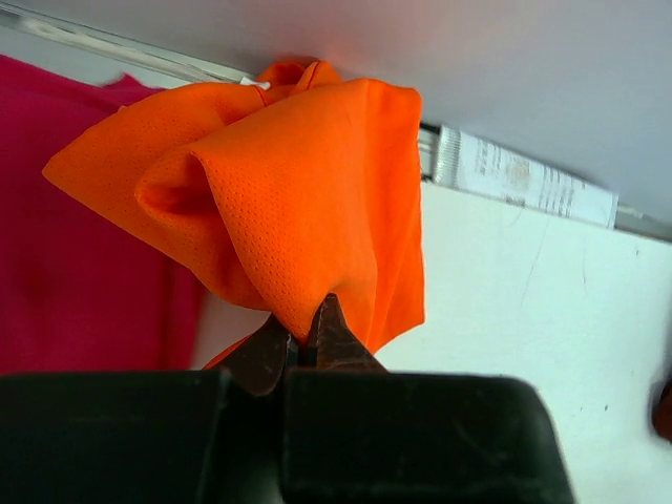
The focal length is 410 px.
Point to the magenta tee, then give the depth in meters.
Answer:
(84,273), 0.207 meters

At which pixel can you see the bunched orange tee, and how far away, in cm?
(305, 179), 12.9 cm

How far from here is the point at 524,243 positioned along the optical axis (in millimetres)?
417

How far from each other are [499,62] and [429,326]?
0.204 metres

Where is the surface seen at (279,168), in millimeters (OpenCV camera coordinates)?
(-14, -26, 122)

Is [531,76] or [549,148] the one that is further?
[549,148]

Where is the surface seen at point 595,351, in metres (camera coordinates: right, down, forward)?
(0.317, 0.113, 0.483)

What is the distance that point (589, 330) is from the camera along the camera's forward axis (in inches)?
18.74

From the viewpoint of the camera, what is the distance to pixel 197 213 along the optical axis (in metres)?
0.126

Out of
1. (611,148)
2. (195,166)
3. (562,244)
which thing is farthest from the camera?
(562,244)

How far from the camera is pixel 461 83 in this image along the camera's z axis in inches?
11.16

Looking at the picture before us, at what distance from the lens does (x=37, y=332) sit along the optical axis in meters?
0.197

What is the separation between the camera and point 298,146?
0.441ft

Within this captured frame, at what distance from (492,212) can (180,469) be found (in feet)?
1.322

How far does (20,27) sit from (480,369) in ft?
1.346

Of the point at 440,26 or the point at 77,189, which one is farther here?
the point at 440,26

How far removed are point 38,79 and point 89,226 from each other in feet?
0.249

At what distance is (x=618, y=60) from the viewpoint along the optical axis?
23.4 centimetres

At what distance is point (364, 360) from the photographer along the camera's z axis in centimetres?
8.5
